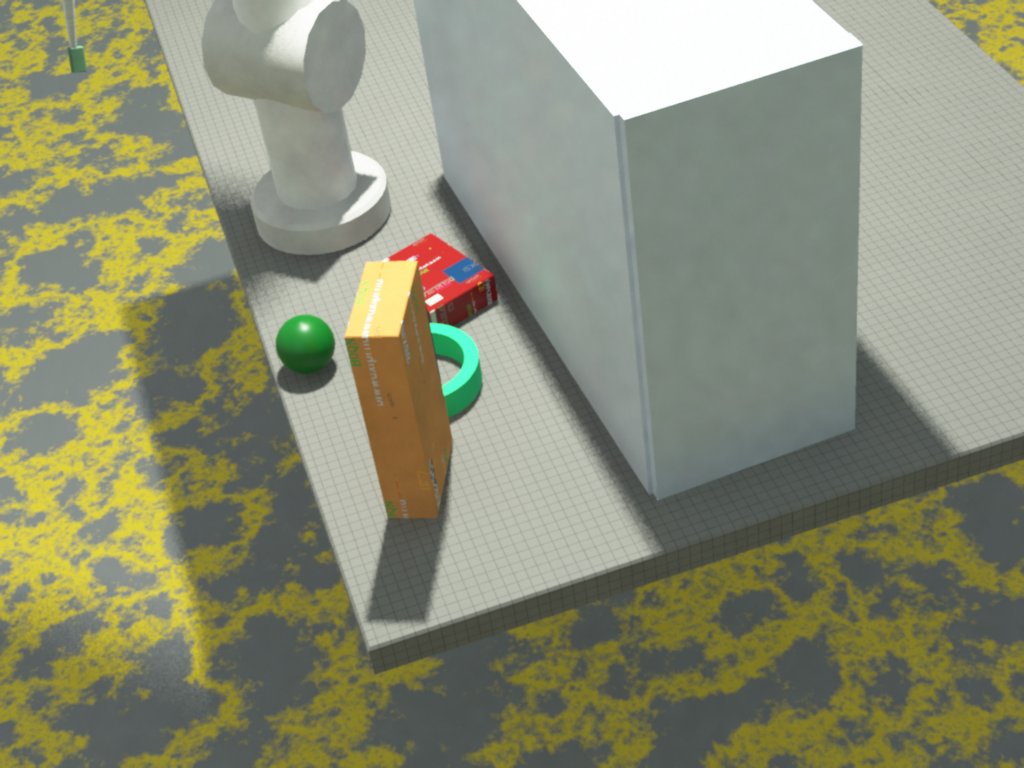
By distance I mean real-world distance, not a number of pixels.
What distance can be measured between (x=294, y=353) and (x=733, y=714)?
2.698 feet

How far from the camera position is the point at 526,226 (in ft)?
4.482

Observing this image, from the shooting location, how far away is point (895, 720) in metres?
1.927

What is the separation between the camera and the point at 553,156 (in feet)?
3.996

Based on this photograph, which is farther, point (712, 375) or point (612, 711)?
point (612, 711)

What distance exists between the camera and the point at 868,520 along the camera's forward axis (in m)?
2.159

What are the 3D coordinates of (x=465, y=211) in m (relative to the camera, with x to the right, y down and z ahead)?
(-0.043, -0.160, 1.573)

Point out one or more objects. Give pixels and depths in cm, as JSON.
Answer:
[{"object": "ball", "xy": [305, 344], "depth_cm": 139.1}]

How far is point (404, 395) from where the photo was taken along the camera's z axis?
3.930 ft

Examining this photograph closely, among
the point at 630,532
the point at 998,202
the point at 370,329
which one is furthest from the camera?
the point at 998,202

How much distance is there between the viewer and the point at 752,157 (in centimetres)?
110.1

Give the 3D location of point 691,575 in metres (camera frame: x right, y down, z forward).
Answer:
(0.225, 0.240, 2.126)

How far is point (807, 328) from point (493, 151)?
0.324 m

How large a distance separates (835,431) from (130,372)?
151.2 centimetres

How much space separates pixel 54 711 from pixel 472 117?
105.2cm

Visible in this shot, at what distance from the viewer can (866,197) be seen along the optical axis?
4.972 feet

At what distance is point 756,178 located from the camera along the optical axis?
111.3 centimetres
